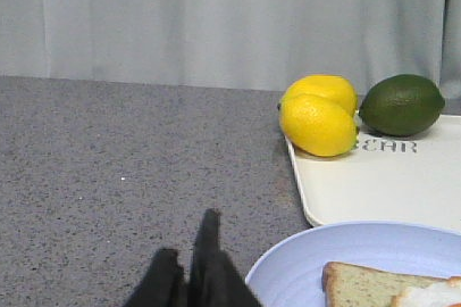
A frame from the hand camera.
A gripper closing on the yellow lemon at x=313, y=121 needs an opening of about 5.4 centimeters.
